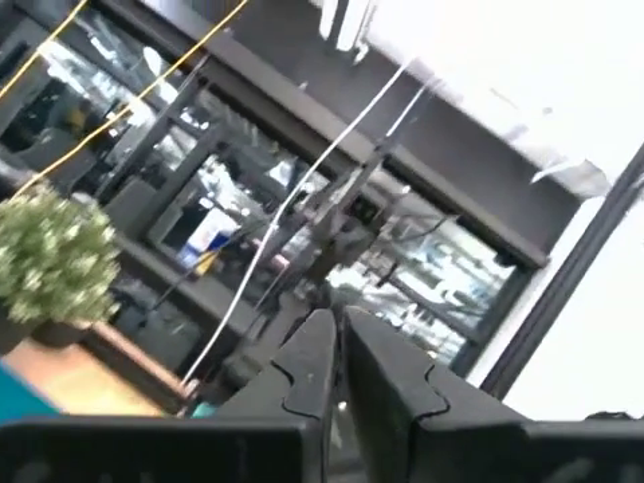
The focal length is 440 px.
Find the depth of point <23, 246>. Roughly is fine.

48 cm

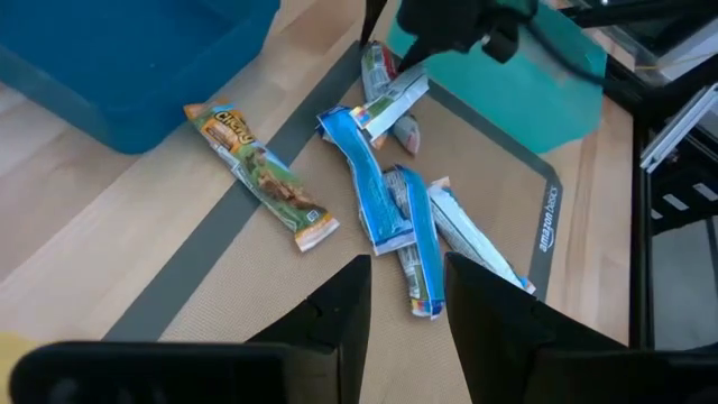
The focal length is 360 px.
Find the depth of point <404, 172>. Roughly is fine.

32 cm

